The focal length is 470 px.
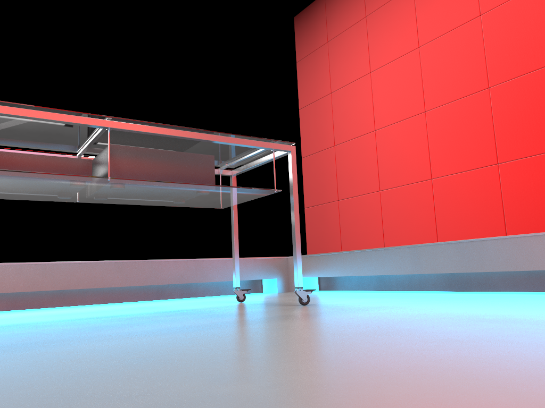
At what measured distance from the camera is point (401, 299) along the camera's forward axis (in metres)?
2.02

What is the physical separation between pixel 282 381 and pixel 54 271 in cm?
230

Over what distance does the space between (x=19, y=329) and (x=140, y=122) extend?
2.54ft

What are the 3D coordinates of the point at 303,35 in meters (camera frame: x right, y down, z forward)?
(0.31, -1.69, 4.73)

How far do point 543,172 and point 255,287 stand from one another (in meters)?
2.01

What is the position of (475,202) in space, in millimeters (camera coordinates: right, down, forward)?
(1316, -9, 3068)

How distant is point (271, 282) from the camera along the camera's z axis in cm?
339

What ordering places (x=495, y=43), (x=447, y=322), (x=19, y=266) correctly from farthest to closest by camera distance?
(x=495, y=43)
(x=19, y=266)
(x=447, y=322)

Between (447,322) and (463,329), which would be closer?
(463,329)

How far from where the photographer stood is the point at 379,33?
12.6 feet

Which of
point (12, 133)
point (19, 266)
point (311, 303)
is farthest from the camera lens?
point (19, 266)

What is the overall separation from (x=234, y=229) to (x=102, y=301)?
1.06 metres

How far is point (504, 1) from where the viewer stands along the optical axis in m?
2.96

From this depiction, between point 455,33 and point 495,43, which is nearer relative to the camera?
point 495,43

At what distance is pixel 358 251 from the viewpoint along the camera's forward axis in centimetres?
280

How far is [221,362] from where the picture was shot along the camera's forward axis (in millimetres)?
749

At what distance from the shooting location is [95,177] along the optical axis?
156 centimetres

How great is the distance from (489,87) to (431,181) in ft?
2.36

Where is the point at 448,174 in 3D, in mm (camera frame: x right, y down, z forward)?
(1209, -203, 3245)

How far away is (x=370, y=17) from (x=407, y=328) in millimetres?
3450

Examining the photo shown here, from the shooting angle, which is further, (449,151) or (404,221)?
(404,221)

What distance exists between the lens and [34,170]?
5.22 feet

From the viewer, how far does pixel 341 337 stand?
0.96 metres
